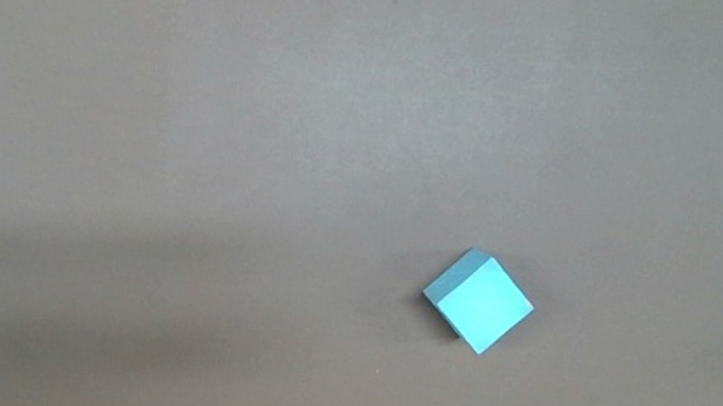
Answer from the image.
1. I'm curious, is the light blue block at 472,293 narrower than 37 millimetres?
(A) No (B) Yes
A
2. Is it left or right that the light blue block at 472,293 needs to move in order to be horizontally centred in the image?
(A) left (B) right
A
